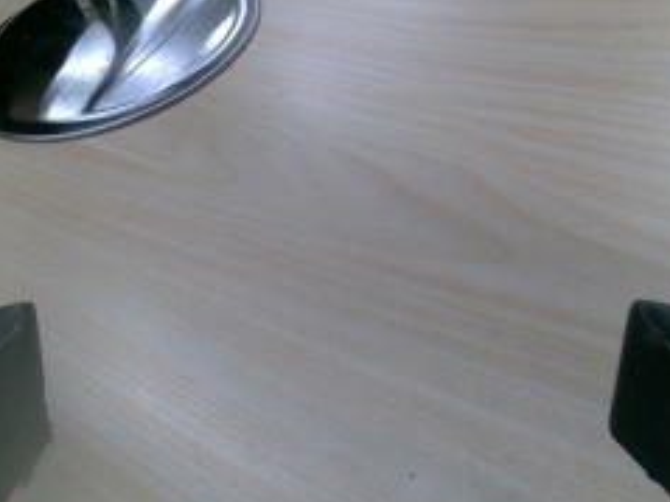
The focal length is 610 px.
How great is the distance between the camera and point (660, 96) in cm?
21.1

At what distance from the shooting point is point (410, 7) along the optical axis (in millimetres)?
267

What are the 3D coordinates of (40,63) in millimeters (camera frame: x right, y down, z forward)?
(-134, -85, 268)

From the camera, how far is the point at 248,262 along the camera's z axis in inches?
7.31

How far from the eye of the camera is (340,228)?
19.0 cm

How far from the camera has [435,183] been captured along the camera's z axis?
0.197m

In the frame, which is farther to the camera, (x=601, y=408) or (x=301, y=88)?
(x=301, y=88)

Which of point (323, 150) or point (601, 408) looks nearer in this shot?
point (601, 408)

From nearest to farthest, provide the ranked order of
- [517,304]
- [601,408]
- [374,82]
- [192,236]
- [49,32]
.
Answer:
[601,408]
[517,304]
[192,236]
[374,82]
[49,32]

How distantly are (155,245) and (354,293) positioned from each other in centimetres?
6.9

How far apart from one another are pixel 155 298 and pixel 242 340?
0.033 meters

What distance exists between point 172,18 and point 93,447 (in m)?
0.203

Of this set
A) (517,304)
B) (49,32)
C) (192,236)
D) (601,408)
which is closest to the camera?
(601,408)

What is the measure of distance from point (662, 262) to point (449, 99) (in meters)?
0.091

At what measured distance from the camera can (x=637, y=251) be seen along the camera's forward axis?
0.565ft

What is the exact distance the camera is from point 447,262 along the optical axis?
17.7cm

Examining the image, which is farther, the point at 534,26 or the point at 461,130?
the point at 534,26

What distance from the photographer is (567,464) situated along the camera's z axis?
137 mm

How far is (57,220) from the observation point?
0.210 metres

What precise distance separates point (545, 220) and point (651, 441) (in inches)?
4.05

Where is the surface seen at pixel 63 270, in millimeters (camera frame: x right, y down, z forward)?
(-90, 6, 193)

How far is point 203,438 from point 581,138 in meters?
0.148

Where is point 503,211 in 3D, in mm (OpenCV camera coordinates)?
(49, -11, 187)
